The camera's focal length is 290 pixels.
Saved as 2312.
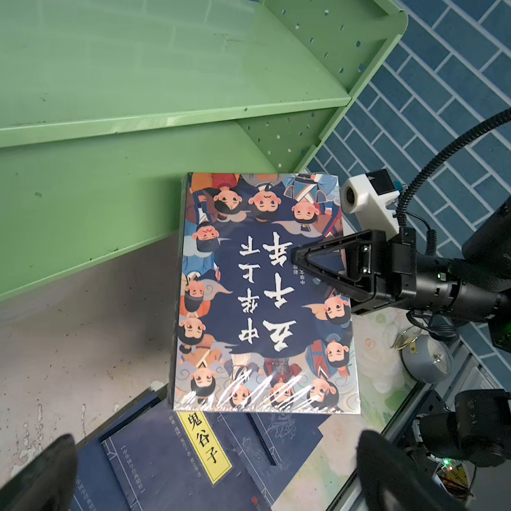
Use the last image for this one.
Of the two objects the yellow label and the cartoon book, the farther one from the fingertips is the yellow label.
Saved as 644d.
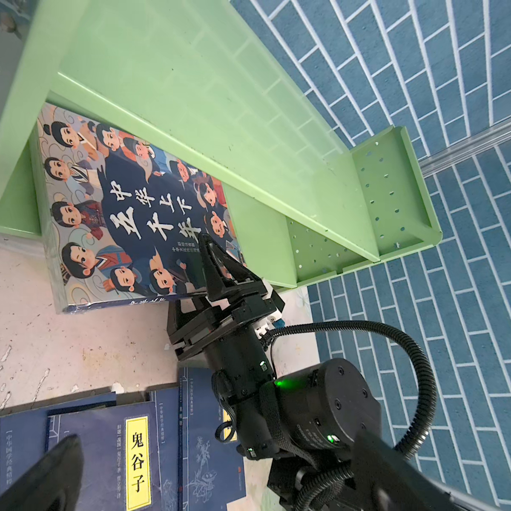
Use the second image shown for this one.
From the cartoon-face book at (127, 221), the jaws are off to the right as seen in the photo.
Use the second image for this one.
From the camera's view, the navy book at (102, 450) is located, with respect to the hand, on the left.
